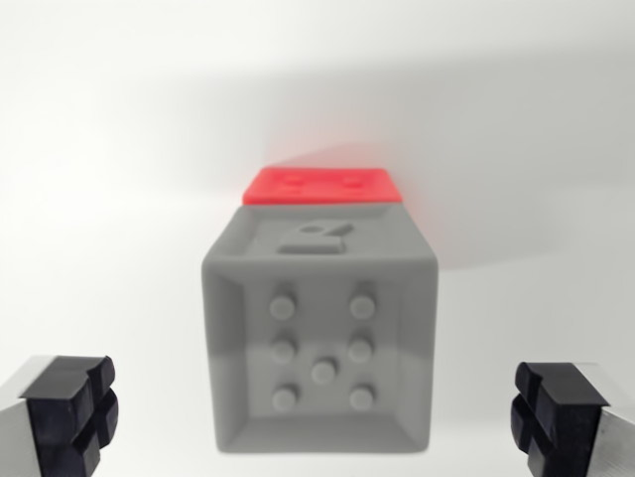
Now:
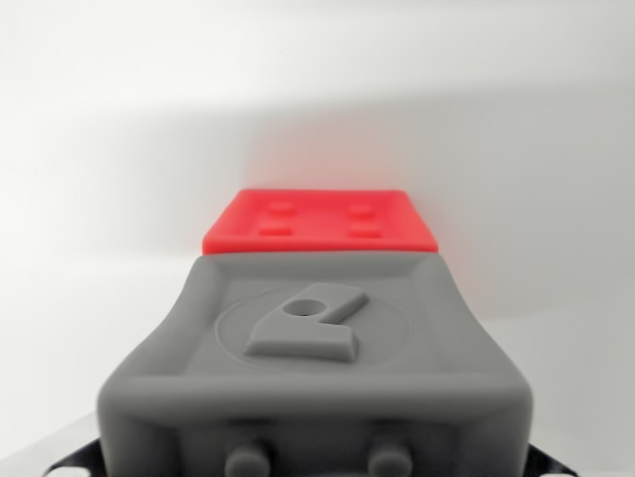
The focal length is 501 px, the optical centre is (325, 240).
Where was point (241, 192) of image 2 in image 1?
[263, 169]
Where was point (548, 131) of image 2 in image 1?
[491, 124]
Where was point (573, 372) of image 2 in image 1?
[516, 309]
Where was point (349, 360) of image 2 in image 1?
[339, 252]
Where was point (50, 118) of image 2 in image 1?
[121, 114]
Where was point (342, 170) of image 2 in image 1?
[338, 153]
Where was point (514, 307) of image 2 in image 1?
[469, 258]
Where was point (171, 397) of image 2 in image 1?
[243, 262]
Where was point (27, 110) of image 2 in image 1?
[104, 107]
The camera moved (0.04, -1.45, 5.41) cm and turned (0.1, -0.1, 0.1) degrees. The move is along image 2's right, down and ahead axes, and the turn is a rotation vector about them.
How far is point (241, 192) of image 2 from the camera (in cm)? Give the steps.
Same point in image 1: (263, 169)
Lens distortion: small
With the camera's turn undone = (263, 169) rotated by (-0.1, 0.1, -0.1) degrees = (264, 170)
Disparity in x = 264 - 241 = 23 px
Pixels from centre = 264 - 325 = -61 px
Depth = (focal length * move right - pixels from centre * move ahead) / disparity = (501 * 0.04 - (-61) * 5.41) / 23 = (20.04 - (-330.01)) / 23 = 350.05 / 23 = 15.2 cm
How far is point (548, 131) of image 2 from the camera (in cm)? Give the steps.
Same point in image 1: (491, 124)
Lens distortion: small
With the camera's turn undone = (491, 124) rotated by (-0.1, 0.1, -0.1) degrees = (492, 125)
Disparity in x = 492 - 548 = -56 px
Pixels from centre = 492 - 325 = 167 px
Depth = (focal length * move right - pixels from centre * move ahead) / disparity = (501 * 0.04 - 167 * 5.41) / (-56) = (20.04 - 903.47) / (-56) = -883.43 / (-56) = 15.8 cm
